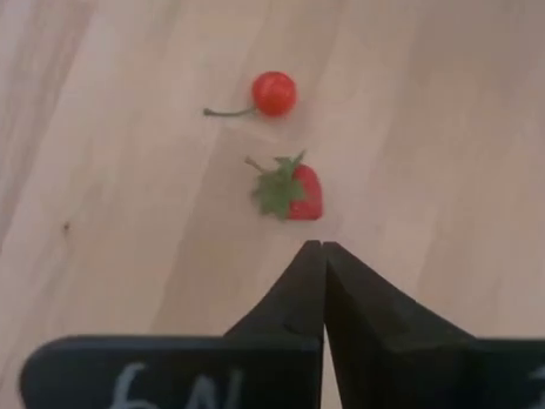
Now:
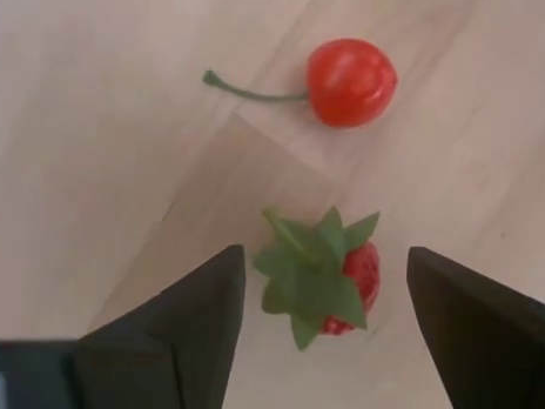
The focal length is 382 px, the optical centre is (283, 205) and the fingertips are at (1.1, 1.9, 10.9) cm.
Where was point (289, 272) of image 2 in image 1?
[270, 192]
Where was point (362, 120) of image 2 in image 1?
[286, 108]
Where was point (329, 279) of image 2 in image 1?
[288, 185]
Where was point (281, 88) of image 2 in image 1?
[243, 106]
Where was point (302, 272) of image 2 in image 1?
[274, 187]
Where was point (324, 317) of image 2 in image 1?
[289, 202]
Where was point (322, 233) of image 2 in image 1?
[282, 168]
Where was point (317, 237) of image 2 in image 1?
[280, 171]
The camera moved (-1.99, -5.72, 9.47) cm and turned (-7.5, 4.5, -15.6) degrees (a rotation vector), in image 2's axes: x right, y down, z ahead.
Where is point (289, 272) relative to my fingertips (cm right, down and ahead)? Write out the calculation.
In image 1: (270, 192)
Lens distortion: small
Corrected for the turn = (270, 192) rotated by (7.5, -4.5, 15.6) degrees = (251, 135)
Disparity in y = 135 - 272 = -137 px
Pixels from centre = 135 - 205 = -70 px
Depth = (focal length * move down - pixels from centre * move ahead) / disparity = (382 * (-5.72) - (-70) * 9.47) / (-137) = (-2185.04 - (-662.9)) / (-137) = -1522.14 / (-137) = 11.1 cm
Right of the camera = (x - centre x) * depth / focal length = (289 - 283) * 11.1 / 382 = 0.2 cm
Down from the camera = (y - centre y) * depth / focal length = (272 - 205) * 11.1 / 382 = 1.9 cm
From the fingertips = (right, down, depth) - fingertips = (0.2, 1.9, 11.1) - (1.1, 1.9, 10.9) = (-0.9, 0.0, 0.2) cm
Would the fingertips close on that exact spot? yes
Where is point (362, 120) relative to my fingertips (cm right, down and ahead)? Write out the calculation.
In image 1: (286, 108)
Lens distortion: small
Corrected for the turn = (286, 108) rotated by (7.5, -4.5, 15.6) degrees = (290, 54)
Disparity in x = 290 - 362 = -72 px
Pixels from centre = 290 - 283 = 7 px
Depth = (focal length * move right - pixels from centre * move ahead) / disparity = (382 * (-1.99) - 7 * 9.47) / (-72) = (-760.18 - 66.29) / (-72) = -826.47 / (-72) = 11.5 cm
Right of the camera = (x - centre x) * depth / focal length = (362 - 283) * 11.5 / 382 = 2.4 cm
Down from the camera = (y - centre y) * depth / focal length = (120 - 205) * 11.5 / 382 = -2.6 cm
From the fingertips = (right, down, depth) - fingertips = (2.4, -2.6, 11.5) - (1.1, 1.9, 10.9) = (1.3, -4.5, 0.6) cm
Would the fingertips close on that exact spot? no
